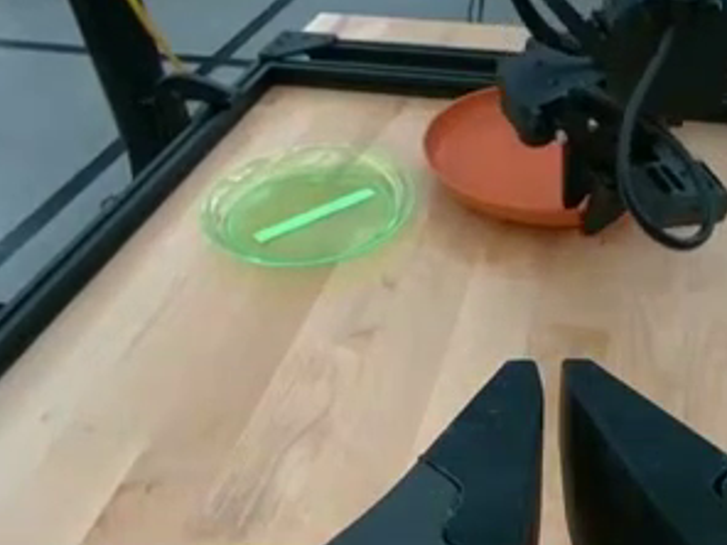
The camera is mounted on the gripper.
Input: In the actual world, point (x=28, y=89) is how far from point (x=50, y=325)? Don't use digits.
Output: Two hundred sixty-six centimetres
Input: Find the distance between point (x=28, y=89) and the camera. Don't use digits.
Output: Two hundred ninety-four centimetres
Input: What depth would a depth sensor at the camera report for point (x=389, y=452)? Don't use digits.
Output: Forty-three centimetres
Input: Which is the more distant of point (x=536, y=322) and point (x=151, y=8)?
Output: Point (x=151, y=8)
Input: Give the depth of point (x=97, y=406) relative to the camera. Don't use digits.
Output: Forty-eight centimetres
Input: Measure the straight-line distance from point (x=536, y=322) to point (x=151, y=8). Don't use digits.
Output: Three hundred thirty-four centimetres
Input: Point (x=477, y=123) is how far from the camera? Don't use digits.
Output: Sixty-eight centimetres
